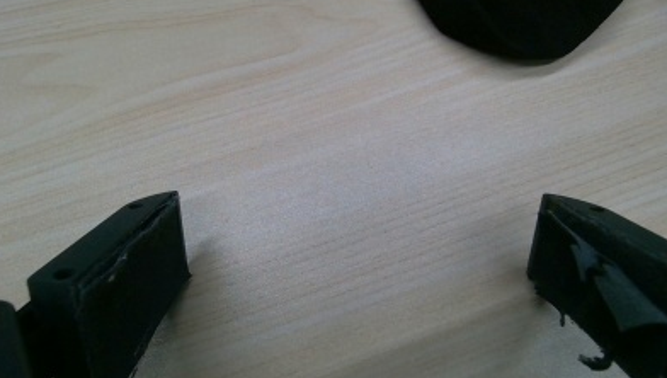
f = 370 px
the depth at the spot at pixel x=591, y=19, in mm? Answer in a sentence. The distance between the camera and the spot at pixel x=591, y=19 comes out to 145 mm.
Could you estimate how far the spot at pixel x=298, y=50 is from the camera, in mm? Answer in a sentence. Judging by eye, the spot at pixel x=298, y=50 is 140 mm from the camera.
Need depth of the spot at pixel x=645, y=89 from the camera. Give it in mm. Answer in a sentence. In this image, the depth of the spot at pixel x=645, y=89 is roughly 129 mm.
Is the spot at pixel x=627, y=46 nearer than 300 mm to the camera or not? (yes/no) yes
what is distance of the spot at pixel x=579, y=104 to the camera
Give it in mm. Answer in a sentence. Relative to the camera, the spot at pixel x=579, y=104 sits at a depth of 126 mm.
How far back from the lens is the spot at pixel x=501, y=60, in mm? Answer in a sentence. The distance between the camera and the spot at pixel x=501, y=60 comes out to 138 mm.
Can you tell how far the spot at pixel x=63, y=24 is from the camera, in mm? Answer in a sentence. Measured from the camera, the spot at pixel x=63, y=24 is 146 mm away.
